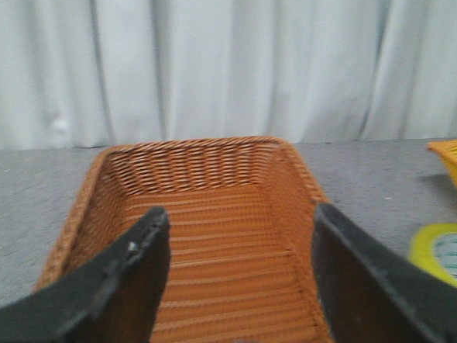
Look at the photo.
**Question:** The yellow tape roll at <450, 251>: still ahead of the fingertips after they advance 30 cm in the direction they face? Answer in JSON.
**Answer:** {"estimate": false}

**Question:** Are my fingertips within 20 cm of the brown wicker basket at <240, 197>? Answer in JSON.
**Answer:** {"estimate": false}

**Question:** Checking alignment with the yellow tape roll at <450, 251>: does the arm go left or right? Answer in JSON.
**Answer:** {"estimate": "right"}

